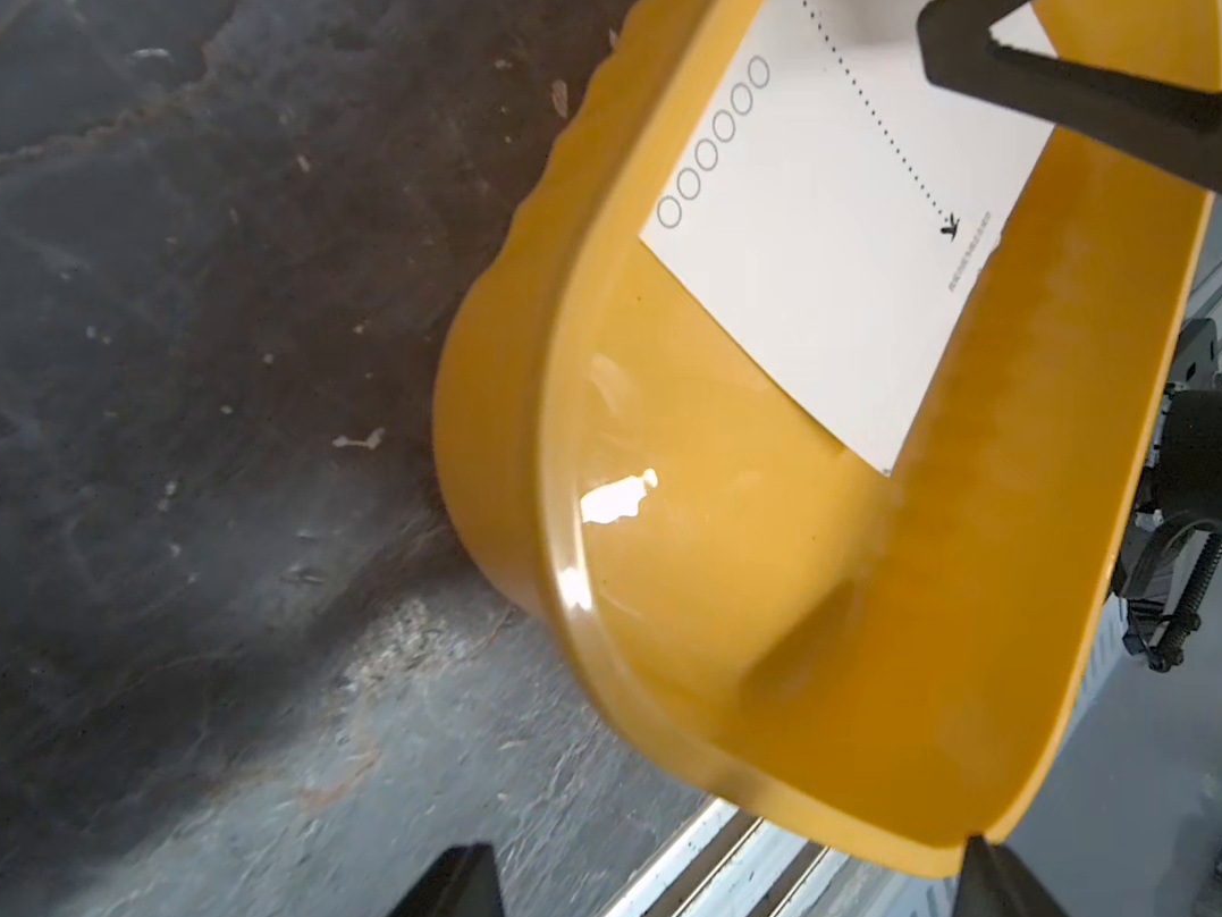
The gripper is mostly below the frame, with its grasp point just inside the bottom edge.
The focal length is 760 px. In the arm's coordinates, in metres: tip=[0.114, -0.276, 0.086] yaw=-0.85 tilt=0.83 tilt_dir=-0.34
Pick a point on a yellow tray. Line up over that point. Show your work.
Yellow tray: pixel (826, 629)
Where the gripper would land: (462, 711)
Error right in the image ≈ 0.097 m
Error up in the image ≈ -0.004 m
Image right, in the arm's axes = (cos(yaw), sin(yaw)) = (cos(-0.85), sin(-0.85)) = (0.660, -0.751)
Image up, in the arm's axes = (-sin(yaw), cos(yaw)) = (0.751, 0.660)
Move = error right * image right + error up * image up = 0.097 * (0.660, -0.751) + (-0.004) * (0.751, 0.660) = (0.061, -0.075) m
New position = tip + move = (0.114, -0.276) + (0.061, -0.075) = (0.175, -0.351) m
Distance to move = sqrt(0.061^2 + (-0.075)^2) = 0.097 m
Lined up before the move (within 0.02 m)? 0.097 >= 0.02, so no
